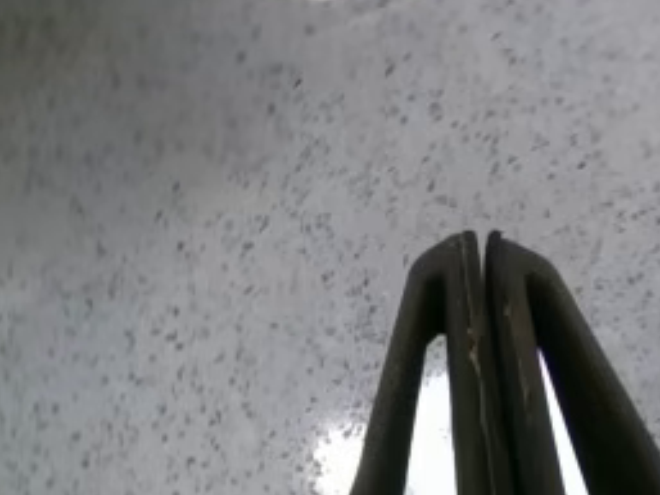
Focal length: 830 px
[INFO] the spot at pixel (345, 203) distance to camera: 33.5cm.
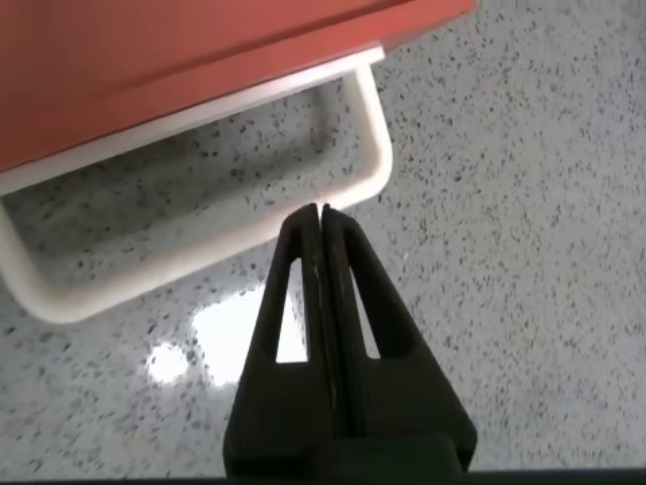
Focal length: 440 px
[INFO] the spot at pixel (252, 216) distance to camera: 20.5cm.
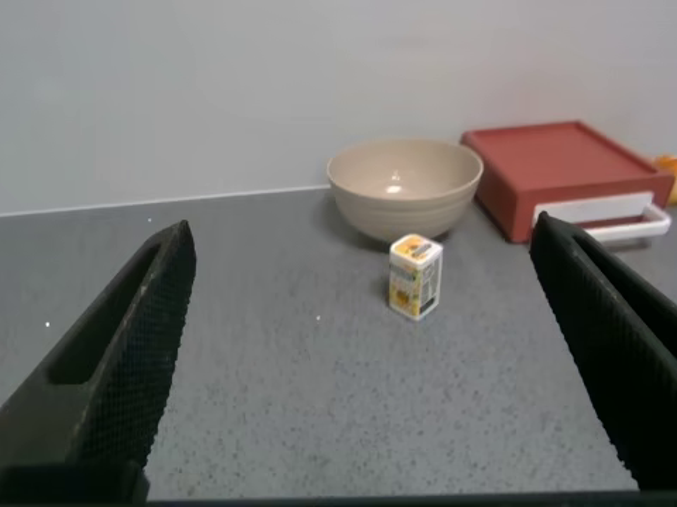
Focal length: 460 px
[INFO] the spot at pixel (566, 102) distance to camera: 71.5cm.
